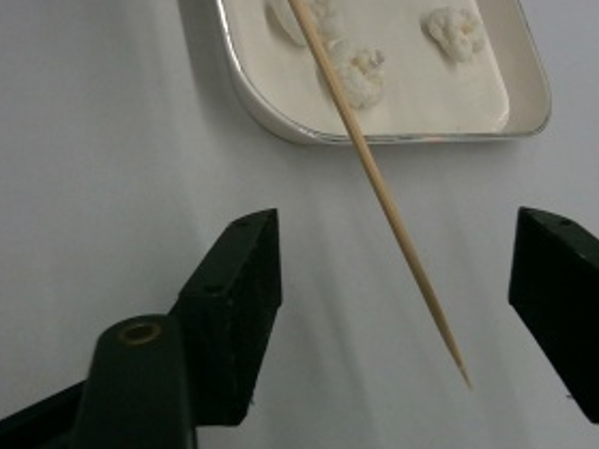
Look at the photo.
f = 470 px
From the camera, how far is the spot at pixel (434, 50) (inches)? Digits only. 7.7
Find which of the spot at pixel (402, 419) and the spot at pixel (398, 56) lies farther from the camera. spot at pixel (398, 56)
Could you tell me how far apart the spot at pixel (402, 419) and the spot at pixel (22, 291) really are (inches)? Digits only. 4.2
